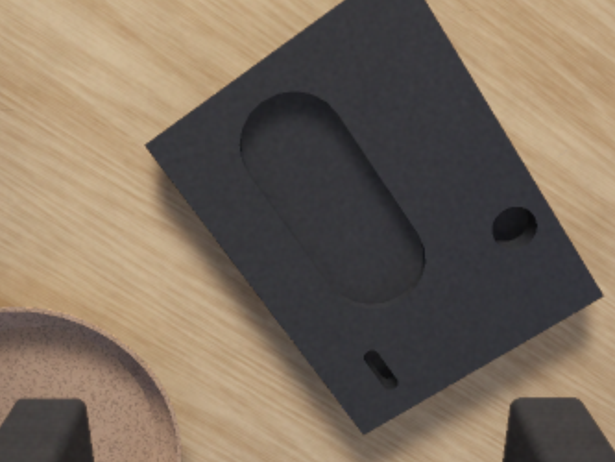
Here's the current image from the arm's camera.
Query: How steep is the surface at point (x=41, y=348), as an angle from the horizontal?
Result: 0°
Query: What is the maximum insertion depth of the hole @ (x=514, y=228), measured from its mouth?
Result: 0.6 inches
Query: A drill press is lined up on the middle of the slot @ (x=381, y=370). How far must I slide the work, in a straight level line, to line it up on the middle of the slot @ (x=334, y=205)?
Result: 3.8 inches
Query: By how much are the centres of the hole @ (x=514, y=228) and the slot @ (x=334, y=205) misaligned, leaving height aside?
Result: 3.6 inches
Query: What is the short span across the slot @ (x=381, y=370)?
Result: 0.3 inches
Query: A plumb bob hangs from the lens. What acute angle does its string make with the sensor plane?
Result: 73°
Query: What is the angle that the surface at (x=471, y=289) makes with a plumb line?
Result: 90°
